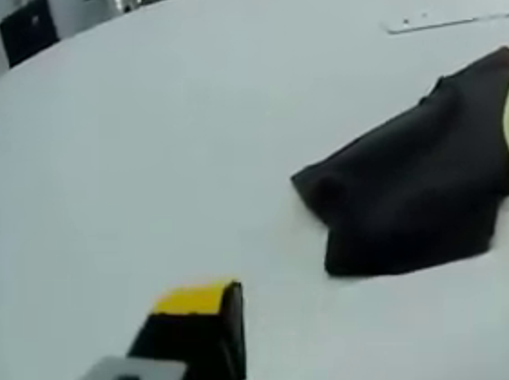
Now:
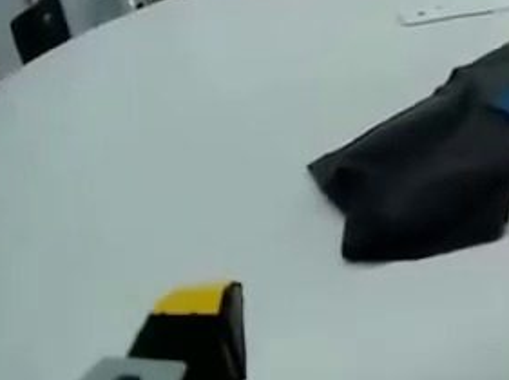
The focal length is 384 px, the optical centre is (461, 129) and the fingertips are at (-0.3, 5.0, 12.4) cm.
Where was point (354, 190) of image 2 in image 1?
[337, 203]
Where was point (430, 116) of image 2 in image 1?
[415, 127]
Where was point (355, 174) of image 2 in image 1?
[339, 187]
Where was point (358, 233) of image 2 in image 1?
[341, 247]
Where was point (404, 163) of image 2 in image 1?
[389, 176]
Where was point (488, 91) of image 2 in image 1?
[473, 101]
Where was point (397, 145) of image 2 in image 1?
[381, 157]
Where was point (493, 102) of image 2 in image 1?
[479, 112]
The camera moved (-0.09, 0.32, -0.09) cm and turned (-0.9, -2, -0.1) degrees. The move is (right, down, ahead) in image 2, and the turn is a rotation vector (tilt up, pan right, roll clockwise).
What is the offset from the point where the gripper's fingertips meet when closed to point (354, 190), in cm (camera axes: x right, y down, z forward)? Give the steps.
Match in image 1: (337, 203)
Lens distortion: small
Corrected for the turn = (337, 203) rotated by (0.9, 2, 0.1) degrees = (352, 196)
Shift in y = 196 - 190 = 6 px, too small to triangulate
Depth ≈ 23.3 cm
Right of the camera ≈ -6.8 cm
Down from the camera ≈ 3.9 cm
From the fingertips = (right, down, depth) - fingertips = (-6.8, 3.9, 23.3) - (-0.3, 5.0, 12.4) = (-6.5, -1.1, 10.9) cm
Between the fingers? no
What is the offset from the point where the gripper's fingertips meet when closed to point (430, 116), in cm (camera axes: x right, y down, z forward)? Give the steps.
Match in image 1: (415, 127)
Lens distortion: small
Corrected for the turn = (415, 127) rotated by (0.9, 2, 0.1) degrees = (429, 121)
Shift in y = 121 - 116 = 5 px, too small to triangulate
Depth ≈ 31.2 cm
Right of the camera = (x - centre x) * depth / focal length = (430 - 461) * 31.2 / 384 = -2.5 cm
Down from the camera = (y - centre y) * depth / focal length = (116 - 129) * 31.2 / 384 = -1.1 cm
From the fingertips = (right, down, depth) - fingertips = (-2.5, -1.1, 31.2) - (-0.3, 5.0, 12.4) = (-2.2, -6.1, 18.8) cm
Between the fingers? no
